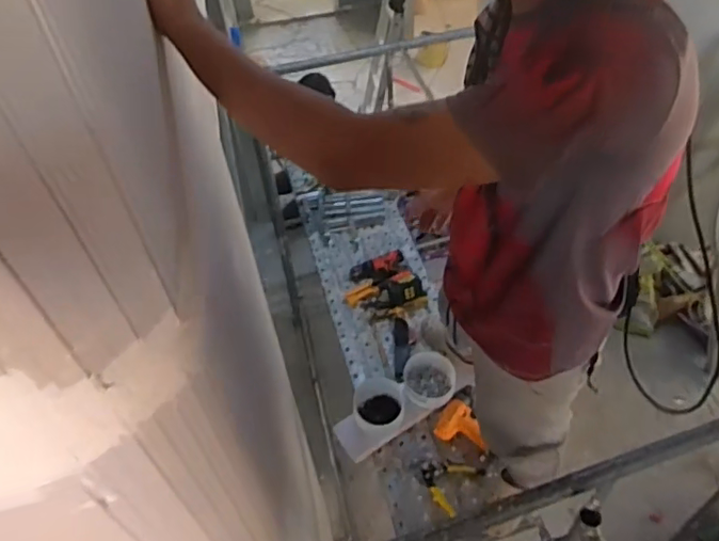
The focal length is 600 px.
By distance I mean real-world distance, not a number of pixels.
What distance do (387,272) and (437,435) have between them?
2.073 ft

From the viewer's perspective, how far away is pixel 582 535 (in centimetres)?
120.8

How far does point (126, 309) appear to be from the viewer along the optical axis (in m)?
0.475

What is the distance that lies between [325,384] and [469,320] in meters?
1.490

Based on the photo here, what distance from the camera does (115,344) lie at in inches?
19.02

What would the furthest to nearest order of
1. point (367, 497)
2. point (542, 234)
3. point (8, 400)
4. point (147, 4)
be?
point (367, 497)
point (542, 234)
point (147, 4)
point (8, 400)

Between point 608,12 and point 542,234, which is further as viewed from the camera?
point 542,234

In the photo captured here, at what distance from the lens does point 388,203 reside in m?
2.344

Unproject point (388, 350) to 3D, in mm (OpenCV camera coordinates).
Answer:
(99, 264, 2015)

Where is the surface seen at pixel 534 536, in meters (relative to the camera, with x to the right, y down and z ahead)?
(0.465, 0.700, 1.619)

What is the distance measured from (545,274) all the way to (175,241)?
486 mm

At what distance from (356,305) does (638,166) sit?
153.9cm

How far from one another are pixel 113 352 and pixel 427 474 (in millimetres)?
1389

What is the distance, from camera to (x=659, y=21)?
21.76 inches

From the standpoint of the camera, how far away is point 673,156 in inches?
24.74

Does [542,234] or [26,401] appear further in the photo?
[542,234]

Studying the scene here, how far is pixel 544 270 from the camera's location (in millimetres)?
799

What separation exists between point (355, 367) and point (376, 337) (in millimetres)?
136

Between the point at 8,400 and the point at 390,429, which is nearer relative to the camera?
the point at 8,400

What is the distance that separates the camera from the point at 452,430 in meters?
1.770

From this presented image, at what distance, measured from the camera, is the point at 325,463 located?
2580mm

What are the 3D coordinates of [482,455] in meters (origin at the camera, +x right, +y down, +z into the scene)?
(0.355, 0.528, 1.752)

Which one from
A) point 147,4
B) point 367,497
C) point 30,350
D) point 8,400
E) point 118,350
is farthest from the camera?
point 367,497
